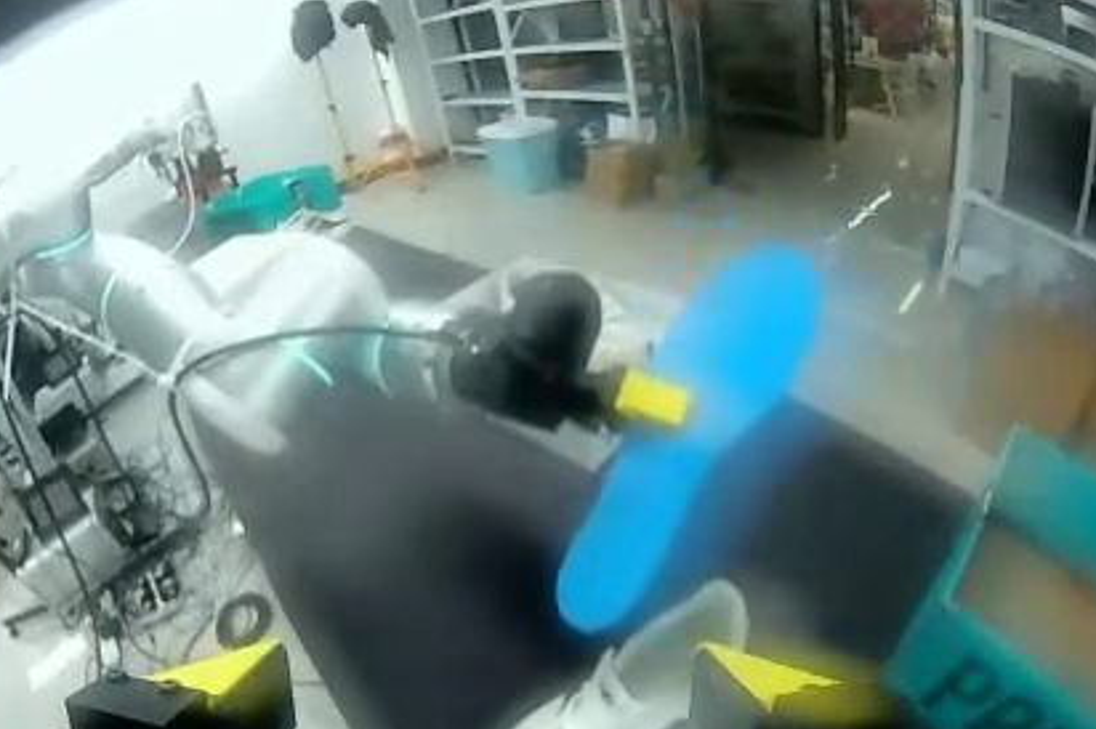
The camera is 52.3 cm above the table.
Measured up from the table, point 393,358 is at 28.2 cm.
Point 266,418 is 29.7 cm above the table.
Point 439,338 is 30.1 cm above the table.
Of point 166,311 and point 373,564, point 166,311 is higher.
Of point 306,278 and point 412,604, point 306,278 is higher.
